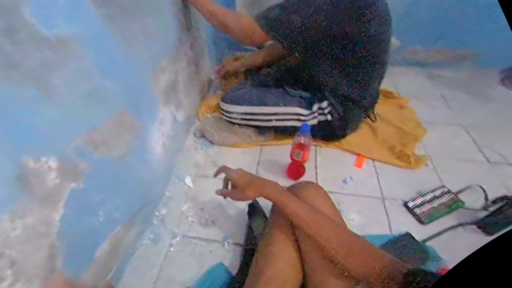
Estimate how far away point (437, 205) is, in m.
0.72
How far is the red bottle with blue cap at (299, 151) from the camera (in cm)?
70.9
